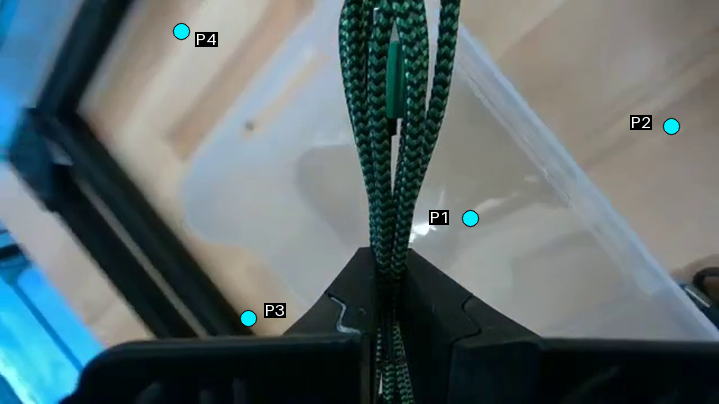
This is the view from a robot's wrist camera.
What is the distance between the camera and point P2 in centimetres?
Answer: 16.2cm.
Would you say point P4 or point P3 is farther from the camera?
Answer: Point P3.
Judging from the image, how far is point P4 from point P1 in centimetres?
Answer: 21.9cm.
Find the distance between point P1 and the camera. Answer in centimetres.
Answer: 20.4cm.
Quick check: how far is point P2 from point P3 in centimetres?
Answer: 28.7cm.
